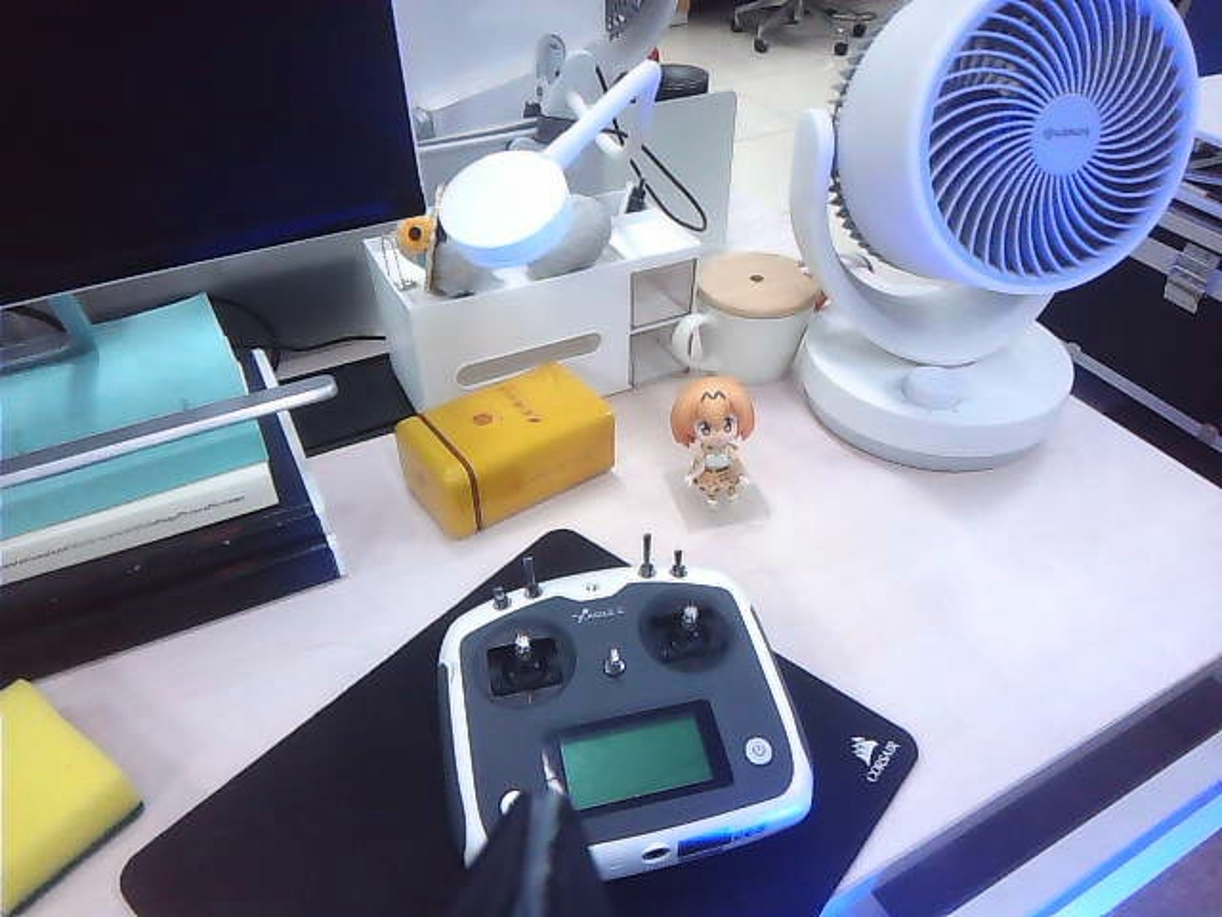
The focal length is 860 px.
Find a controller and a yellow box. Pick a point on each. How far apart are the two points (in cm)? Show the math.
Controller: pixel (621, 688), depth ≈ 43.8 cm
Yellow box: pixel (510, 444), depth ≈ 58.5 cm
Difference across the image ≈ 14.7 cm
Depth difference = 58.5 − 43.8 = 14.7 cm
Total distance = √(difference across the image² + depth difference²) = √(14.7² + 14.7²) = 20.8 cm
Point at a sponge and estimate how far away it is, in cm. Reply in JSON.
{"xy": [65, 793], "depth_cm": 41.9}
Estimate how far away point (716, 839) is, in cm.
40.2
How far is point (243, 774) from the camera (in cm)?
45.9
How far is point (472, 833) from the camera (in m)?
0.39
